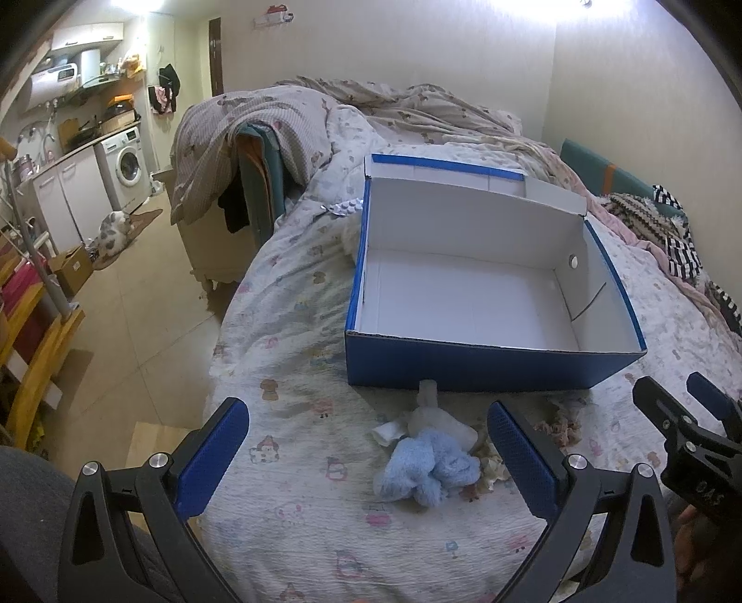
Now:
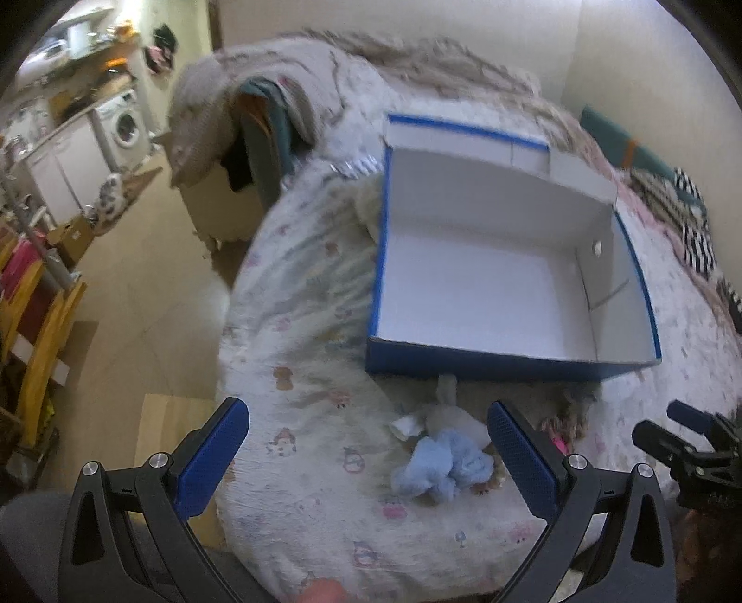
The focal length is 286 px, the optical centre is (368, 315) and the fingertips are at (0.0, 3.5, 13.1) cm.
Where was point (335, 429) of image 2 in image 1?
[319, 439]
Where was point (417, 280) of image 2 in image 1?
[399, 300]
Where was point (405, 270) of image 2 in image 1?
[387, 290]
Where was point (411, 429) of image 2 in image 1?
[393, 434]
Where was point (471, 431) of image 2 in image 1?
[452, 431]
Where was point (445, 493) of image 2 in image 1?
[430, 495]
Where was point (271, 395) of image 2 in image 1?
[256, 405]
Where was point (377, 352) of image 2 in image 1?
[356, 352]
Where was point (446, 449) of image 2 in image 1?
[427, 447]
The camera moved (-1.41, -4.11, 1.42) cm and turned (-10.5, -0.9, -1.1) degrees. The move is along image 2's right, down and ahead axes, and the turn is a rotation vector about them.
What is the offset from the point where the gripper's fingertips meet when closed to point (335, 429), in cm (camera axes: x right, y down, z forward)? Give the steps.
Same point in image 1: (319, 439)
Lens distortion: small
With the camera's turn undone = (319, 439) rotated by (10.5, 0.9, 1.1) degrees = (325, 380)
Shift in y = 380 - 429 = -49 px
Pixels from centre = 380 - 315 = 65 px
Depth = (focal length * move down - pixels from centre * move ahead) / shift = (286 * (-4.11) - 65 * 1.42) / (-49) = (-1175.46 - 92.3) / (-49) = -1267.76 / (-49) = 25.9 cm
Right of the camera ~ -3.1 cm
Down from the camera ~ 11.0 cm
From the fingertips = (right, down, depth) - fingertips = (-3.1, 11.0, 25.9) - (0.0, 3.5, 13.1) = (-3.1, 7.5, 12.8) cm
Would closing now pinch that exact spot? no
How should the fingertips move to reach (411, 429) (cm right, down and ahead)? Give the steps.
Same point in image 1: (393, 434)
Lens distortion: small
With the camera's turn undone = (393, 434) rotated by (10.5, 0.9, 1.1) degrees = (394, 377)
Shift in y = 377 - 429 = -52 px
Pixels from centre = 377 - 315 = 62 px
Depth = (focal length * move down - pixels from centre * move ahead) / shift = (286 * (-4.11) - 62 * 1.42) / (-52) = (-1175.46 - 88.04) / (-52) = -1263.5 / (-52) = 24.3 cm
Right of the camera ~ 4.0 cm
Down from the camera ~ 10.4 cm
From the fingertips = (right, down, depth) - fingertips = (4.0, 10.4, 24.3) - (0.0, 3.5, 13.1) = (4.0, 6.9, 11.2) cm
Would closing now pinch that exact spot? no
